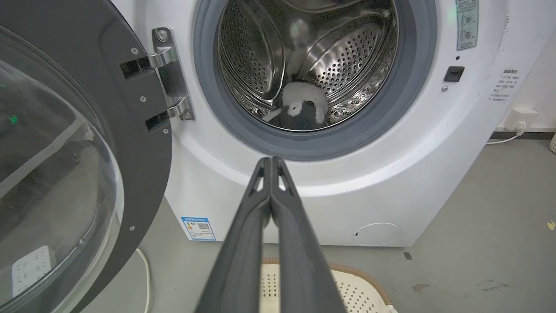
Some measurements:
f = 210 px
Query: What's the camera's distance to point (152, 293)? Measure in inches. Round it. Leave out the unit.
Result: 20
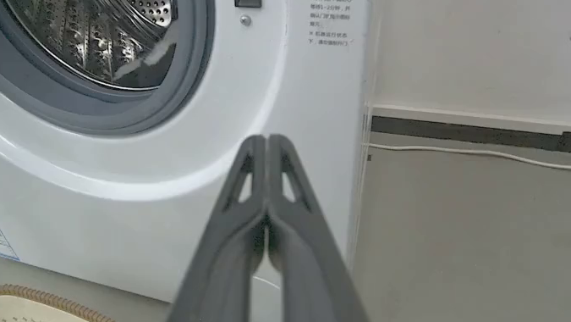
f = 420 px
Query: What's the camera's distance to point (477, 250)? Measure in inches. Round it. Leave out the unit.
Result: 28
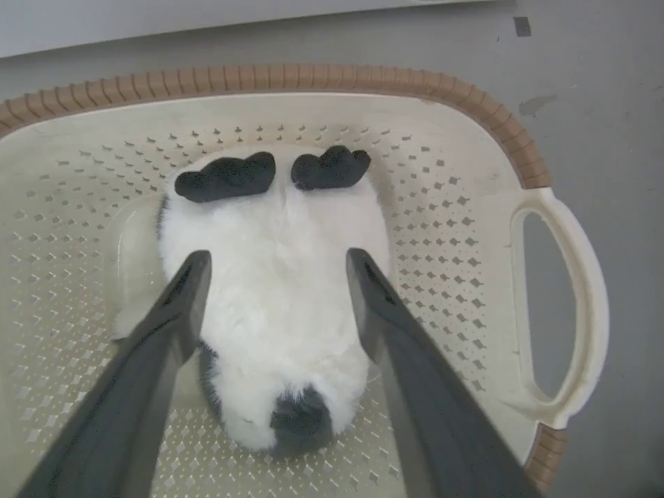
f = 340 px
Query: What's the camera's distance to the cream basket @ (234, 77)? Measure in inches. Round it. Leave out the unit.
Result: 6
